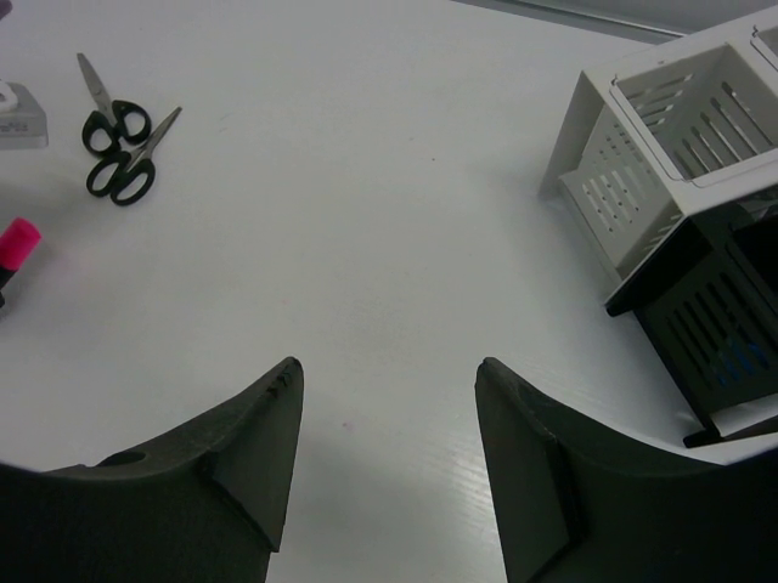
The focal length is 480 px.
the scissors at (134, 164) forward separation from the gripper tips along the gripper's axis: 30.2 centimeters.
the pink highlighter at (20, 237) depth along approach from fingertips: 19.3 centimeters.
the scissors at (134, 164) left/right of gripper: Left.
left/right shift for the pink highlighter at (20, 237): 28.2 centimeters to the left.
